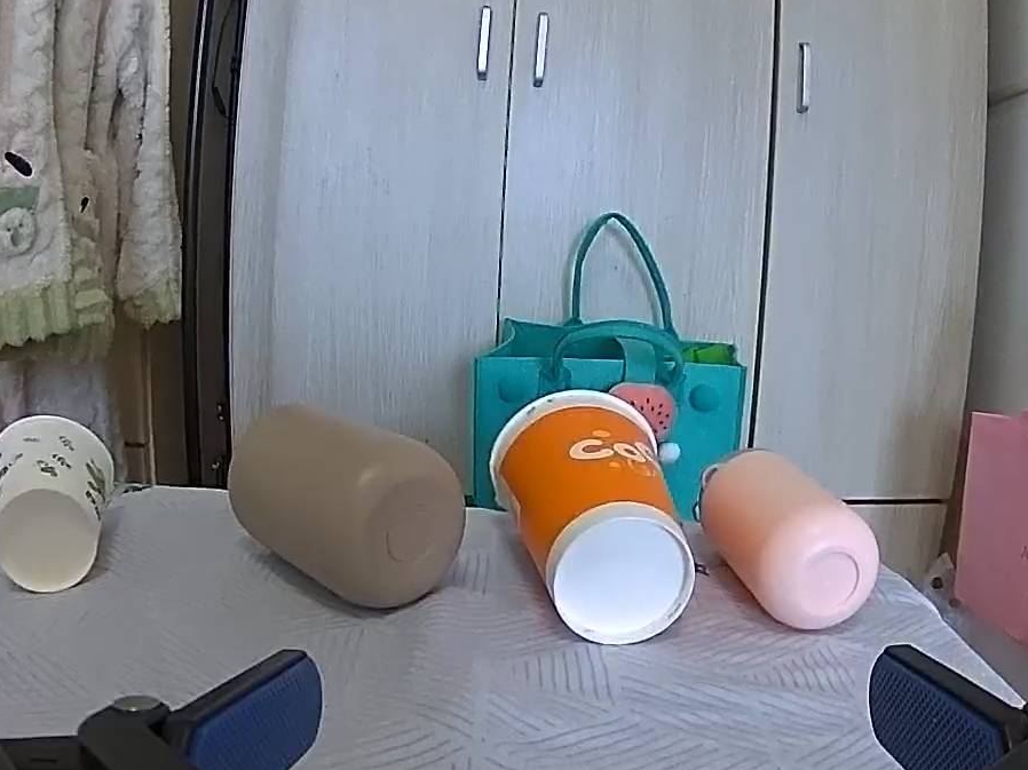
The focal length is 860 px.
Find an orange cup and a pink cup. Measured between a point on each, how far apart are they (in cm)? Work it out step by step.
Orange cup: at (578, 474), depth ≈ 36.8 cm
Pink cup: at (807, 556), depth ≈ 35.1 cm
Difference in the image plane ≈ 10.2 cm
Depth difference = 36.8 - 35.1 = 1.7 cm
Straight-line distance = √(difference in the image plane² + depth difference²) = √(10.2² + 1.7²) = 10.3 cm
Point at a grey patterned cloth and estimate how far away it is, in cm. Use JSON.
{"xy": [482, 753], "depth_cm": 25.8}
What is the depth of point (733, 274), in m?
1.086
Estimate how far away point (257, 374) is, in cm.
102.6
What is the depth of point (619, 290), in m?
1.059
